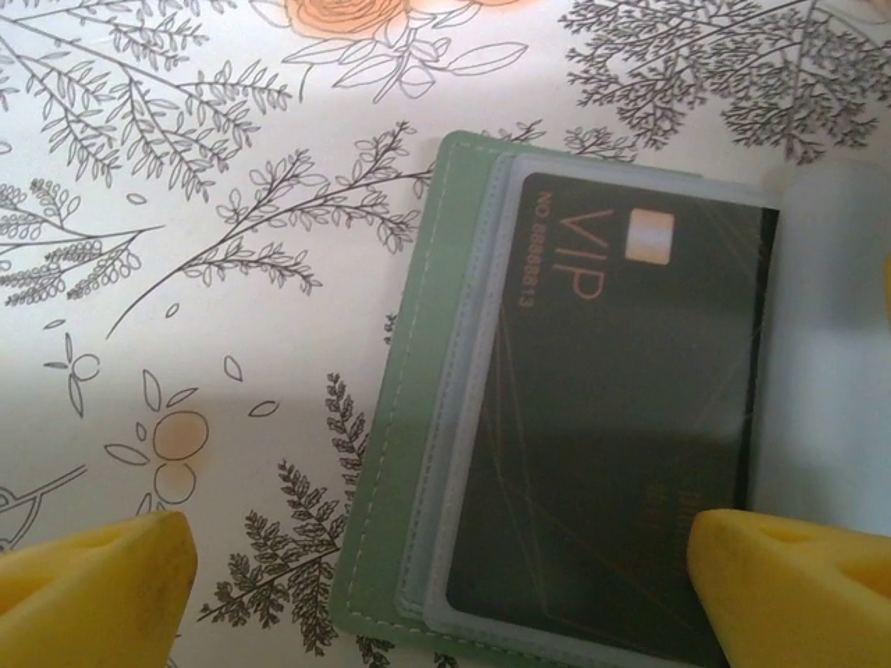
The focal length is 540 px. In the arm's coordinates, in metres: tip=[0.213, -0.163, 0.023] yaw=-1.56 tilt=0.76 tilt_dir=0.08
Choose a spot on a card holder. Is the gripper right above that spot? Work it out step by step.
Card holder: at (404, 447)
Where the gripper would land: (462, 532)
Gap right in the image ≈ -0.011 m
Gap up in the image ≈ 0.016 m
Image right, in the arm's axes = (cos(yaw), sin(yaw)) = (cos(-1.56), sin(-1.56)) = (0.011, -1.000)
Image up, in the arm's axes = (-sin(yaw), cos(yaw)) = (1.000, 0.011)
Move = gap right * image right + gap up * image up = -0.011 * (0.011, -1.000) + 0.016 * (1.000, 0.011) = (0.016, 0.011) m
Target = tip + move = (0.213, -0.163) + (0.016, 0.011) = (0.229, -0.152) m
Distance to move = sqrt(0.016^2 + 0.011^2) = 0.019 m
Lined up (within 0.02 m)? 0.019 < 0.02, so yes
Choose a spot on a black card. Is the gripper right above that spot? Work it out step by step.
Black card: at (613, 418)
Where the gripper would land: (462, 532)
Gap right in the image ≈ 0.028 m
Gap up in the image ≈ 0.020 m
Image right, in the arm's axes = (cos(yaw), sin(yaw)) = (cos(-1.56), sin(-1.56)) = (0.011, -1.000)
Image up, in the arm's axes = (-sin(yaw), cos(yaw)) = (1.000, 0.011)
Move = gap right * image right + gap up * image up = 0.028 * (0.011, -1.000) + 0.020 * (1.000, 0.011) = (0.020, -0.028) m
Target = tip + move = (0.213, -0.163) + (0.020, -0.028) = (0.233, -0.191) m
Distance to move = sqrt(0.020^2 + (-0.028)^2) = 0.034 m
Lined up (within 0.02 m)? 0.034 >= 0.02, so no
